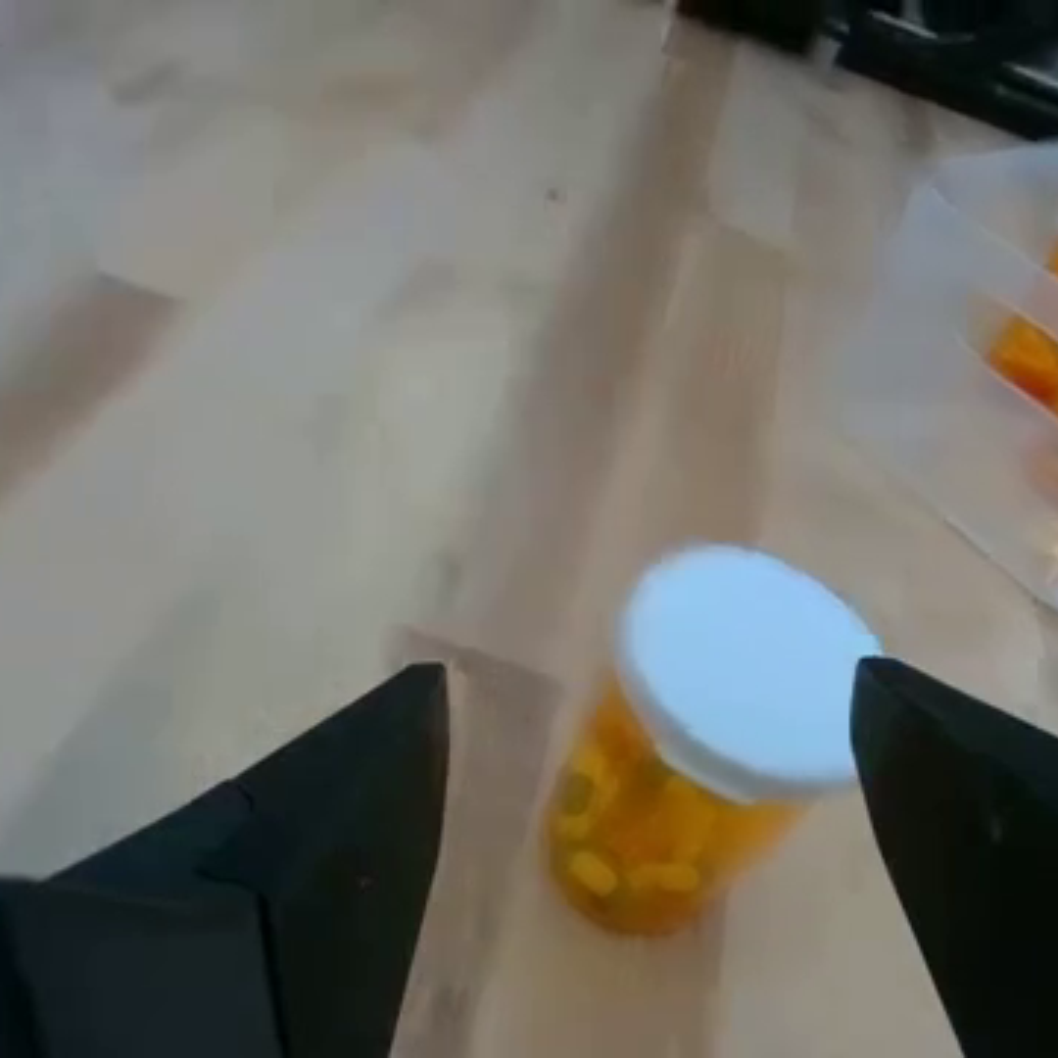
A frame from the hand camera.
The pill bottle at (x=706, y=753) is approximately 1.5 inches in width.
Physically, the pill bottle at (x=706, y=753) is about 3.0 inches in length.
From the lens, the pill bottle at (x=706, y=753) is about 5.6 inches away.
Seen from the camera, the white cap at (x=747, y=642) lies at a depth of 6.1 inches.
